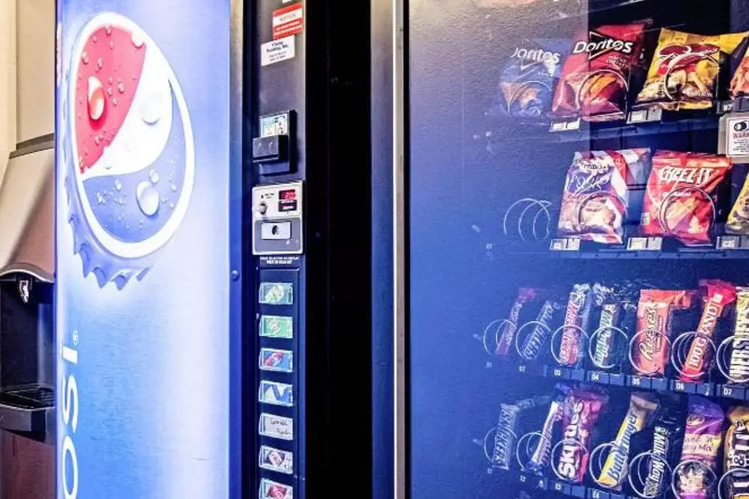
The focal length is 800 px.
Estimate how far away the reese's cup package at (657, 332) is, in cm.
113.3
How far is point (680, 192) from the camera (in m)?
1.083
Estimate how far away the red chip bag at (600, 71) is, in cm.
116.8
